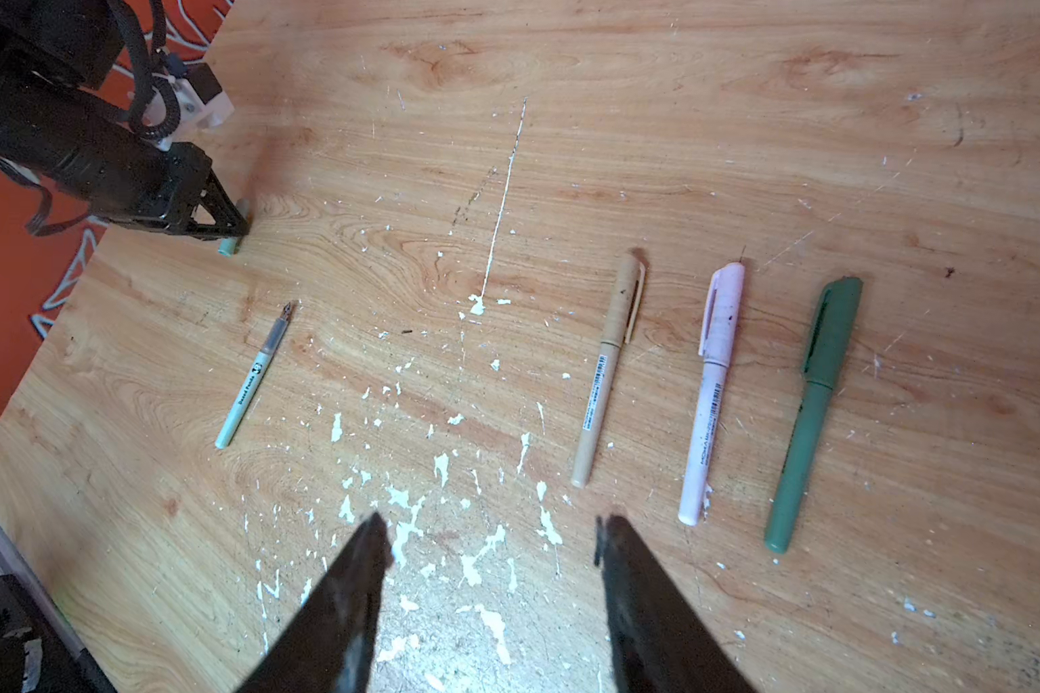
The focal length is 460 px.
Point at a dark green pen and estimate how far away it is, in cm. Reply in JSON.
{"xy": [814, 415], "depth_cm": 23.1}
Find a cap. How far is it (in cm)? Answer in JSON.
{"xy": [229, 248], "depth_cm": 47.2}
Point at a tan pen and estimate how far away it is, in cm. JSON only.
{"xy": [607, 373], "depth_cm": 27.6}
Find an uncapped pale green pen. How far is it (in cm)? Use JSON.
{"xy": [256, 374], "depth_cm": 39.3}
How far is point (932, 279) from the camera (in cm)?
23.7
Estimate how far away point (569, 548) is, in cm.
26.1
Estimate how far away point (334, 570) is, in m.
0.077
